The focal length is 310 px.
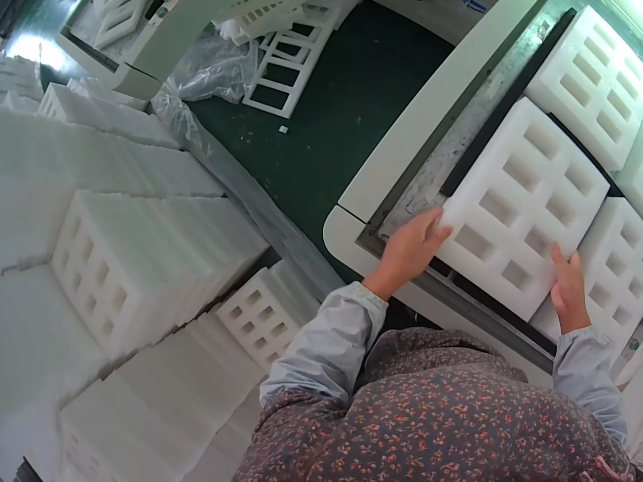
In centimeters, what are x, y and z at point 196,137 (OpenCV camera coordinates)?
(-60.0, -47.3, 127.2)

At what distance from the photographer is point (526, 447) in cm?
15.0

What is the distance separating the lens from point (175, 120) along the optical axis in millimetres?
1312

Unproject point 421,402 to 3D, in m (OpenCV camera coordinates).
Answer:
(0.072, 0.124, 0.198)

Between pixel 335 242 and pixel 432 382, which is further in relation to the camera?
pixel 335 242

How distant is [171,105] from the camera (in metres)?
1.311

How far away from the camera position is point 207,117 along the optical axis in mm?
1403

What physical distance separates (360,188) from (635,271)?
0.585 metres

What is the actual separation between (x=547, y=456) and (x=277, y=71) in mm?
1549

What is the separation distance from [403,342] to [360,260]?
5.89 inches

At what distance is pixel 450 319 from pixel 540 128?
0.366 meters

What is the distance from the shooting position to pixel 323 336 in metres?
0.374

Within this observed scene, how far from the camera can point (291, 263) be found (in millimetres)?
1275

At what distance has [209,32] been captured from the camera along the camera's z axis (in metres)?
1.321

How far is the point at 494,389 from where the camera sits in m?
0.195

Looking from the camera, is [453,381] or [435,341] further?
[435,341]

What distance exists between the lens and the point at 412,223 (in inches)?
16.40

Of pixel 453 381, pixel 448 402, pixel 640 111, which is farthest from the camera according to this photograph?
pixel 640 111

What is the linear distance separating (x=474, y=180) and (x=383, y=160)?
0.151m

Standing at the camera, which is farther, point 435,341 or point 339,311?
point 435,341

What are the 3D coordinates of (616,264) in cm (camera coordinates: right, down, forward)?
(54.6, 3.7, 36.7)

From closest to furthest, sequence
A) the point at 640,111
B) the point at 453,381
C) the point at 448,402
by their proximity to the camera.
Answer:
1. the point at 448,402
2. the point at 453,381
3. the point at 640,111

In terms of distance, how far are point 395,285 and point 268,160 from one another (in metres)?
1.122
